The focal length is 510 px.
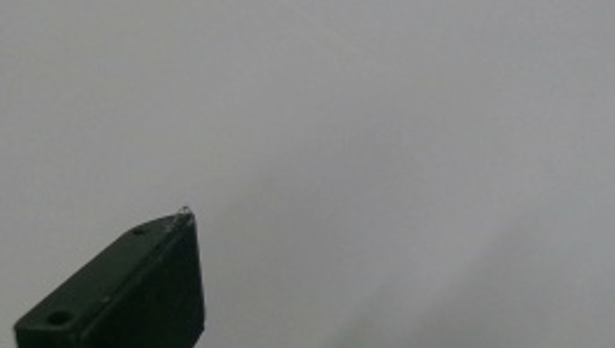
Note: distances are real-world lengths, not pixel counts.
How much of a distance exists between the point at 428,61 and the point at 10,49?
202 millimetres

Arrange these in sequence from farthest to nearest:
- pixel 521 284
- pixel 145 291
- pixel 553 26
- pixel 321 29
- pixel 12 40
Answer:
pixel 12 40, pixel 321 29, pixel 553 26, pixel 521 284, pixel 145 291

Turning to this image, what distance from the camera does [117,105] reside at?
8.63 inches

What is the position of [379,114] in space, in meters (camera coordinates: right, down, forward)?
(0.026, -0.021, 0.180)

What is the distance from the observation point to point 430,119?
17.3cm

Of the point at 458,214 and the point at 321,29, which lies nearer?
the point at 458,214

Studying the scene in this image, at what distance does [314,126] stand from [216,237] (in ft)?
0.173

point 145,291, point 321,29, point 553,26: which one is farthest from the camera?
point 321,29

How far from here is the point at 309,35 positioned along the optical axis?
214 mm

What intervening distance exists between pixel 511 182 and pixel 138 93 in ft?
0.504

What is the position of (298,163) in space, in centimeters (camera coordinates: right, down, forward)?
(-0.3, -0.3, 17.8)

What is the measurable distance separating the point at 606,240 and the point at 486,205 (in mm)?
35

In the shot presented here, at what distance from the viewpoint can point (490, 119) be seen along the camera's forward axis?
167 mm

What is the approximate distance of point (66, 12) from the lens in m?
0.269

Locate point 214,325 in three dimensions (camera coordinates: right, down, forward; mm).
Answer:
(-27, 45, 151)

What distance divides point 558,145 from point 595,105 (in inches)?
0.82

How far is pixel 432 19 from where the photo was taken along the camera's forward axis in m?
0.201

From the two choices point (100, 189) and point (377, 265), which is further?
point (100, 189)

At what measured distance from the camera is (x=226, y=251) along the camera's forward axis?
0.540 ft

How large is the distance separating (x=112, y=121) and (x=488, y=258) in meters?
0.157

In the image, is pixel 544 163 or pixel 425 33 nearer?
pixel 544 163

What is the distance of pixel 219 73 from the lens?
0.705 feet

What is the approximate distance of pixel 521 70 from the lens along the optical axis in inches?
6.90
